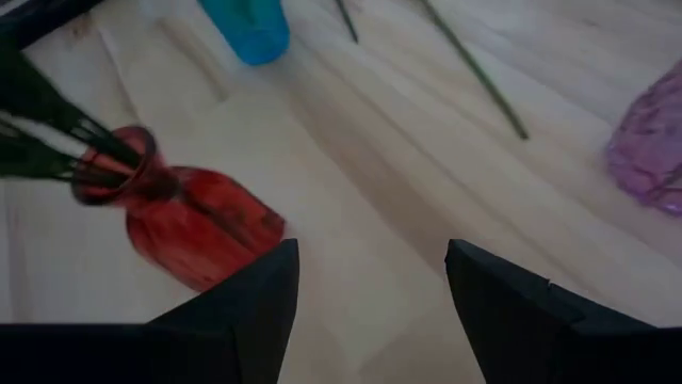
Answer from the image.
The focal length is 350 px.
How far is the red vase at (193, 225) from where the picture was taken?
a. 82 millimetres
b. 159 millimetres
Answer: b. 159 millimetres
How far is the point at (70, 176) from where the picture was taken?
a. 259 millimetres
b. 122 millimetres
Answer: b. 122 millimetres
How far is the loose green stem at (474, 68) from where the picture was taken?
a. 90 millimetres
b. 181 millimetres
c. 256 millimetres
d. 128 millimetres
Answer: c. 256 millimetres
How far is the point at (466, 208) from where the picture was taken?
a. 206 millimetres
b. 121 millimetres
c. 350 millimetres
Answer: a. 206 millimetres
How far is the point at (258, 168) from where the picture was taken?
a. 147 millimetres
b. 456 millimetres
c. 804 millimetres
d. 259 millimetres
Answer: d. 259 millimetres
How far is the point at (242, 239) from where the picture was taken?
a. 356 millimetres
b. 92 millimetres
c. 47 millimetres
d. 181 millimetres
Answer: d. 181 millimetres
